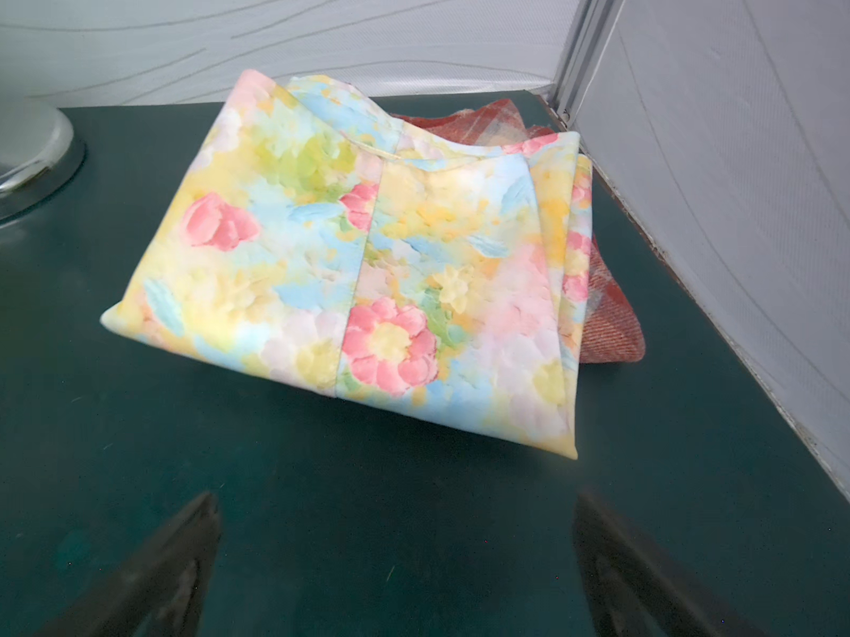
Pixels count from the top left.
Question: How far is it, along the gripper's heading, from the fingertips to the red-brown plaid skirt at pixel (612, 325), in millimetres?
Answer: 129 mm

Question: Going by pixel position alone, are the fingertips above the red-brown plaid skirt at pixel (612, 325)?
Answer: no

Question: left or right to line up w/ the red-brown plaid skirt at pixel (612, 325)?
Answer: right

